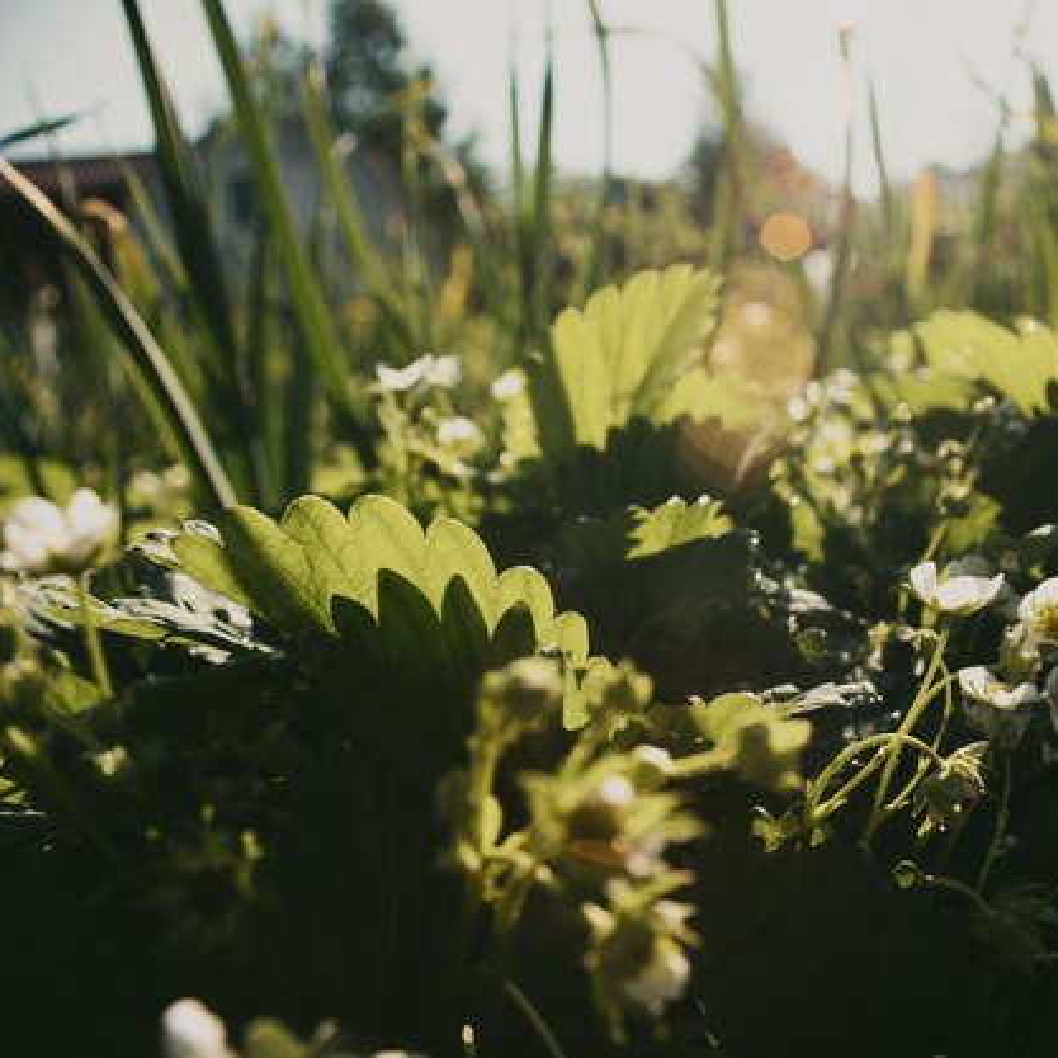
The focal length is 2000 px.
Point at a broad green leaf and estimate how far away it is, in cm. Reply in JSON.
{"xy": [386, 589], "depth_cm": 38.9}
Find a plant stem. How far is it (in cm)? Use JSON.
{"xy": [904, 734], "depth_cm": 40.0}
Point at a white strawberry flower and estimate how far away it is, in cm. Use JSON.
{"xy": [57, 534], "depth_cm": 35.1}
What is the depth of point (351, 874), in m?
0.360
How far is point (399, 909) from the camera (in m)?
0.366
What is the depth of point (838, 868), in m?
0.392
